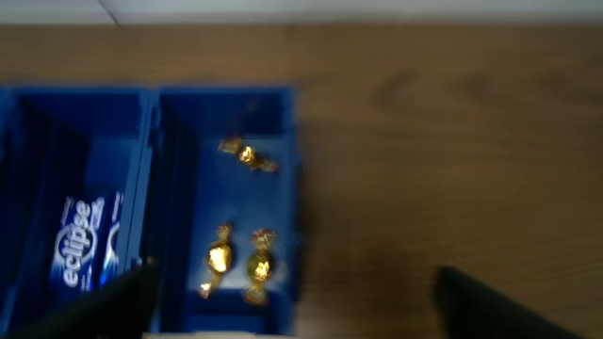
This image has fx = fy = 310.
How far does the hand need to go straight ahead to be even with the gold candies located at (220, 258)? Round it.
Roughly 4in.
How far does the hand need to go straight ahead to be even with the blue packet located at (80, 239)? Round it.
Roughly 4in.
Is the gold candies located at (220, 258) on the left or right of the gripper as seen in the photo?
Left.
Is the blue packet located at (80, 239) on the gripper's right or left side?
Left.
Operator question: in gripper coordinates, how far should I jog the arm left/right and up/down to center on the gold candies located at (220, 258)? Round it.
Left: 3in and down: 4in.
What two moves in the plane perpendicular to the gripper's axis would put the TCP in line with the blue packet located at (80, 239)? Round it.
Left: 7in and down: 3in.
